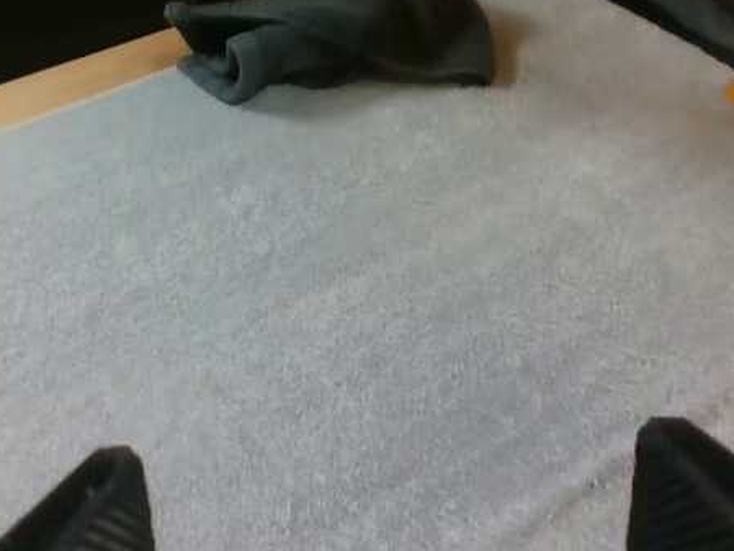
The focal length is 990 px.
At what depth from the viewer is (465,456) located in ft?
1.638

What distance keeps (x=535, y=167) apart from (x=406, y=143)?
8.8cm

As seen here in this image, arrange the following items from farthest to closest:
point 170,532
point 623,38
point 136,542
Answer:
point 623,38, point 170,532, point 136,542

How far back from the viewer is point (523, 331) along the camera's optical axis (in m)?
0.562

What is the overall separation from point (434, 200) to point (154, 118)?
203 millimetres

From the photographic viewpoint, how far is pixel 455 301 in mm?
575

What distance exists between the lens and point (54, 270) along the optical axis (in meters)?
0.574

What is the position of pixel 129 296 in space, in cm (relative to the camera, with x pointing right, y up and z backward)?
(-13.4, -1.2, -56.2)

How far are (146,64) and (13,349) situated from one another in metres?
0.274

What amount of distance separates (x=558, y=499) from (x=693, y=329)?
0.148 metres

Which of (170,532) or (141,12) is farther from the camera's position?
(141,12)

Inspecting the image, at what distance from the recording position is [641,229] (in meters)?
0.630

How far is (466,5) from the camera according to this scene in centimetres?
75.8

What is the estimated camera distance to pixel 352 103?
705 millimetres

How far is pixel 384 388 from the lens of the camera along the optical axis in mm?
527

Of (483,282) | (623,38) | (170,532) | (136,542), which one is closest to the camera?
(136,542)

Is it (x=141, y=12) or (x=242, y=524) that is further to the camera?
(x=141, y=12)

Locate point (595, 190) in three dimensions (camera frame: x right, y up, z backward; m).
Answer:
(0.150, 0.056, -0.655)

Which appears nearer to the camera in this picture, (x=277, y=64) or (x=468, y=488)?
(x=468, y=488)

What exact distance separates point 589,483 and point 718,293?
0.167 metres

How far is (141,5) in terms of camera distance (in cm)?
79.4

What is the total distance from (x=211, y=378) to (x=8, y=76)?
1.153 ft

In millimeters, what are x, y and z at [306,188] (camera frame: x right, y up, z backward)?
(-39, 56, -638)
